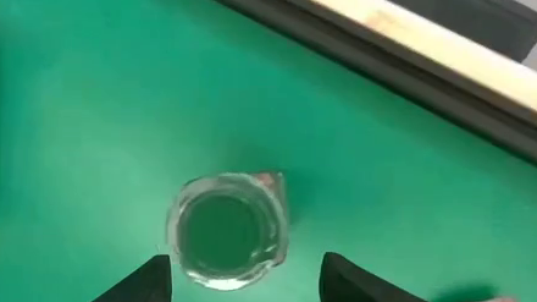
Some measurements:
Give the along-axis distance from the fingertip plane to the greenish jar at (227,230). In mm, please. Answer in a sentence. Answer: The forward offset of the greenish jar at (227,230) from the gripper's fingertips along the gripper's pointing direction is 39 millimetres.
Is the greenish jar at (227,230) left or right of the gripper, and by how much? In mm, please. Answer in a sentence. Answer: Laterally, the greenish jar at (227,230) lies away from the gripper tips by 6 millimetres left.
